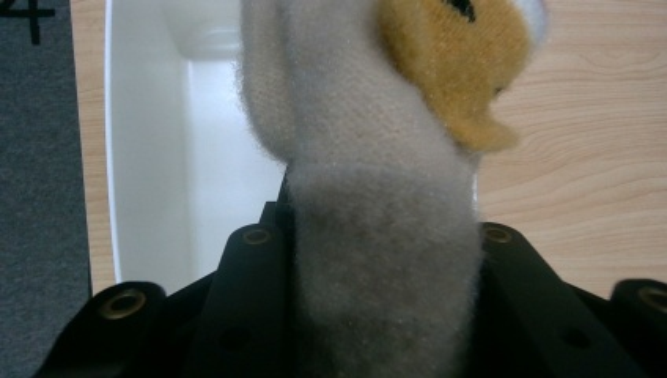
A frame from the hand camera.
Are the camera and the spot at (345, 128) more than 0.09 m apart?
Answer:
nope
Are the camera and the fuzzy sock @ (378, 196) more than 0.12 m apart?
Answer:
nope
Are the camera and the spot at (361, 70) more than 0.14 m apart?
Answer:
nope
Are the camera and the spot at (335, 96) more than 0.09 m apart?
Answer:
nope
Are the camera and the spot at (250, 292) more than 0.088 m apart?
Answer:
nope
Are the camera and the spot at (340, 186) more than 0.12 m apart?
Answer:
nope
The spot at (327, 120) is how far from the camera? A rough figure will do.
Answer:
0.07 m
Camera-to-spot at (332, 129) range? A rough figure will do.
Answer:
0.07 m
